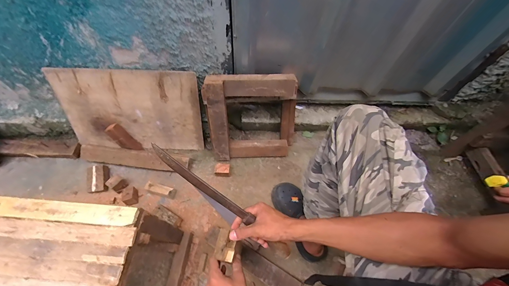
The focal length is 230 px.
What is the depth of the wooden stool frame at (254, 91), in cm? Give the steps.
Endpoints: (201, 92), (297, 92)
True span ≈ 35.5 cm
Span in pixels = 297 - 201 = 96 px
Depth = focal length · true span / span in pixels = 230 · 35.5 / 96 = 85.1 cm
